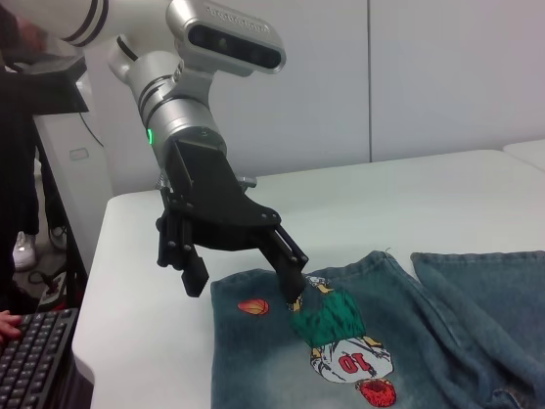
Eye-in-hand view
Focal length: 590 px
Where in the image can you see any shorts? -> [430, 370]
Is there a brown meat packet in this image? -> nope
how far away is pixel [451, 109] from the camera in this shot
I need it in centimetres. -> I'd estimate 87.4 centimetres.
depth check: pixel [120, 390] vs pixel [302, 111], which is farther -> Pixel [302, 111] is further away.
